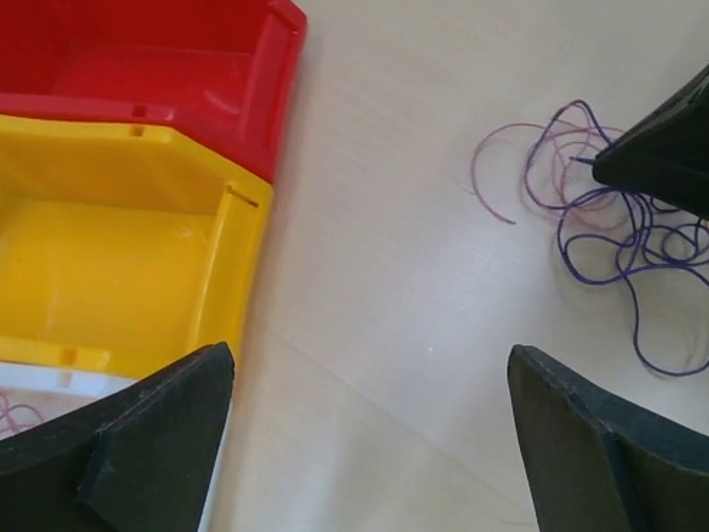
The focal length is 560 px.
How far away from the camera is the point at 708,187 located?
251 mm

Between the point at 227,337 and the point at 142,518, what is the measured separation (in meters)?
0.188

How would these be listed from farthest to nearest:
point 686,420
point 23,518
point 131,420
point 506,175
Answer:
1. point 506,175
2. point 686,420
3. point 131,420
4. point 23,518

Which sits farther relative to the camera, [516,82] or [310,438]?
[516,82]

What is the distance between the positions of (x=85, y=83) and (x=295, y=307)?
8.49 inches

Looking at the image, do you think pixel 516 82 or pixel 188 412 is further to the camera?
pixel 516 82

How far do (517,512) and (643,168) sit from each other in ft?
0.605

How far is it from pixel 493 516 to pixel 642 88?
0.925ft

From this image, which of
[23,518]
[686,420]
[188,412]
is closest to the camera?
[23,518]

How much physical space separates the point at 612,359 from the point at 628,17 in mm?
238

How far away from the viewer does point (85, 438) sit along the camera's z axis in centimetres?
8.8

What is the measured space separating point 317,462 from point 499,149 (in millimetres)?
216

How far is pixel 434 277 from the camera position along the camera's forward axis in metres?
0.324

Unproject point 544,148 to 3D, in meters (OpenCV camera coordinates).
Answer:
(0.119, -0.073, 0.347)

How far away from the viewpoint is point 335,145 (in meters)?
0.361

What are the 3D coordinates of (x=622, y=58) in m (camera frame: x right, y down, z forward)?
(0.178, -0.138, 0.366)

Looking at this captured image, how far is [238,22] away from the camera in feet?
1.190

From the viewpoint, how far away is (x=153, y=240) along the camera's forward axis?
0.344 meters

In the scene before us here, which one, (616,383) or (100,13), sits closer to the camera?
(616,383)

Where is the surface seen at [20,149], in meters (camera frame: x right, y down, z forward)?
(-0.173, -0.060, 0.303)

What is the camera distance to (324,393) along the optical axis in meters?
0.306

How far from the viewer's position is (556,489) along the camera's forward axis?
10.9cm

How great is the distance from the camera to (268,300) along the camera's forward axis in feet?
1.075
